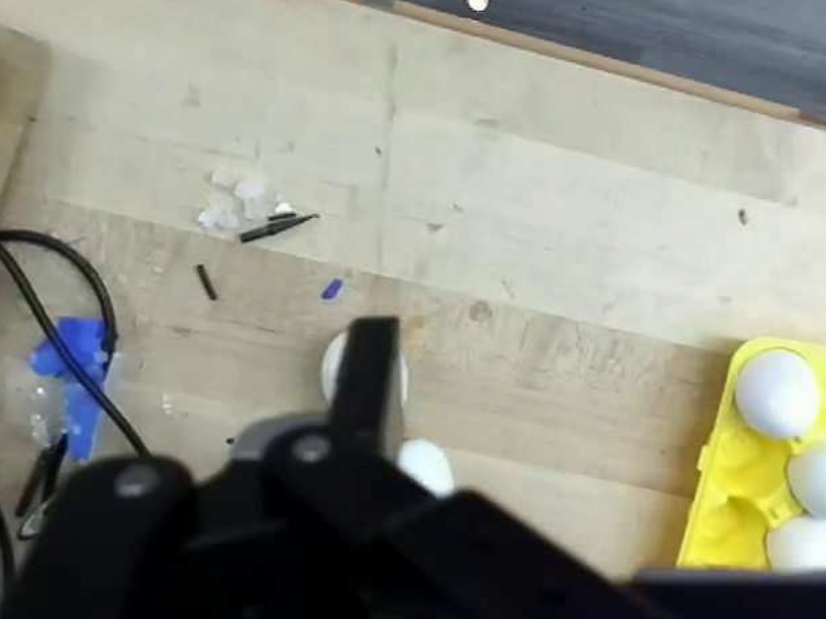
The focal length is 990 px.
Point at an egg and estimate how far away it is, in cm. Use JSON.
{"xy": [775, 378], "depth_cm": 52.2}
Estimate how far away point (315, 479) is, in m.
0.11
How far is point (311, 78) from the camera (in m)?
0.51
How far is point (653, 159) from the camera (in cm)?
53.2
